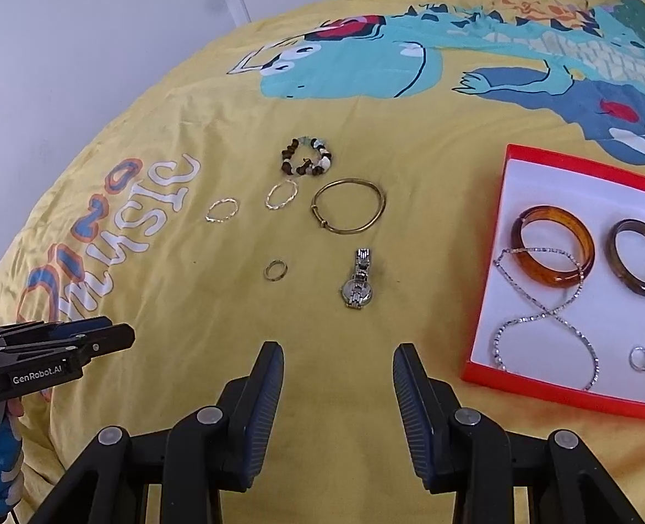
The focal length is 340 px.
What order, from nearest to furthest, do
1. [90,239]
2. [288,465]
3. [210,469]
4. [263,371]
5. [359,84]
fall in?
[210,469], [263,371], [288,465], [90,239], [359,84]

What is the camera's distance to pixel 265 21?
0.970m

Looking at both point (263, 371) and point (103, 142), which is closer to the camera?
point (263, 371)

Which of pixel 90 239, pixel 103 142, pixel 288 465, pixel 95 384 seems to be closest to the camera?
pixel 288 465

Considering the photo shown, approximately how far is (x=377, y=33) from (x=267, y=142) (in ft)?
1.302

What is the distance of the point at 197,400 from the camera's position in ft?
0.767

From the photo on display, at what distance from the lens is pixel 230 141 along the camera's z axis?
446mm

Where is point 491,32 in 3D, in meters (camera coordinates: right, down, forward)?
(0.324, -0.452, 0.492)

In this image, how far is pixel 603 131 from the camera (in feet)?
0.901

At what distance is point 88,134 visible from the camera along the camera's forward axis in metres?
1.274

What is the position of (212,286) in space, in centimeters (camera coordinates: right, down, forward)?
(-10.0, 2.2, 29.8)

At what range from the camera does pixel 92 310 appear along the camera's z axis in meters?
0.314

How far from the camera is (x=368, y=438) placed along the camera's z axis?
191 mm

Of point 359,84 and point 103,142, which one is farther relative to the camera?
point 103,142

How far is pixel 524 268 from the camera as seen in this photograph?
22.5 centimetres

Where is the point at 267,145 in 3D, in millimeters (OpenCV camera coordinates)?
(-70, -147, 411)

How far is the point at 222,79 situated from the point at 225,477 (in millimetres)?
735

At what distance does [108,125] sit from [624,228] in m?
1.136

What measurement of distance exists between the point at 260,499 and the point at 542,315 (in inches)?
9.11

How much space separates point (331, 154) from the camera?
364 mm

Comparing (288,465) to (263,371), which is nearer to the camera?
(263,371)

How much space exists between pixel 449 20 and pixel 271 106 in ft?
1.538

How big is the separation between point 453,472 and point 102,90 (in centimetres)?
187.9
